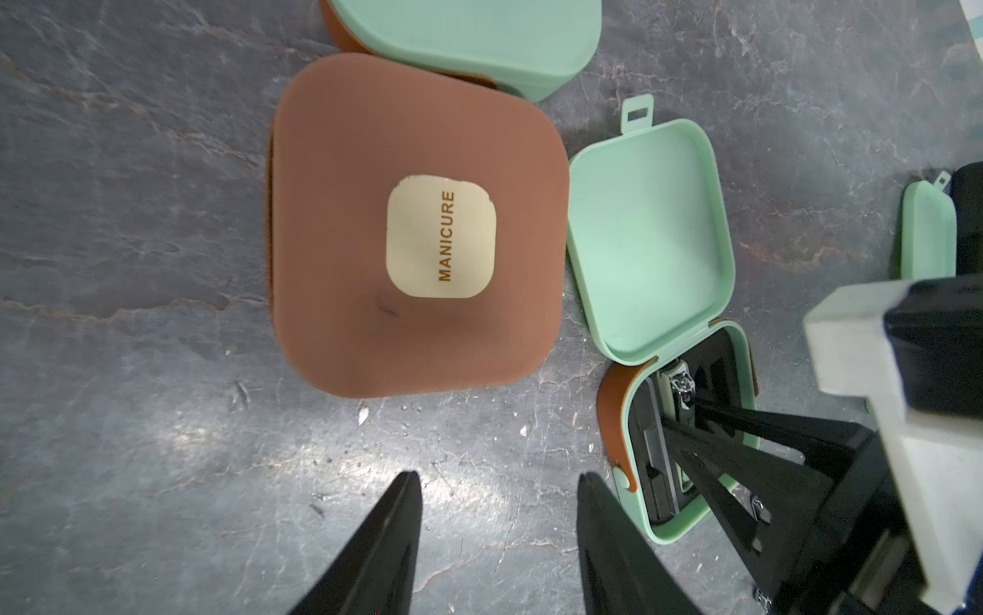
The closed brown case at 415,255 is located 7.4 cm from the end effector's fingertips.
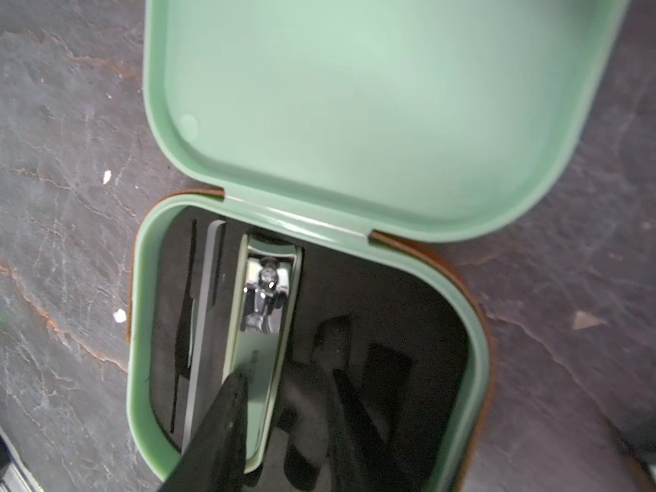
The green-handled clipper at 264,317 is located 2.5 cm from the end effector's fingertips.
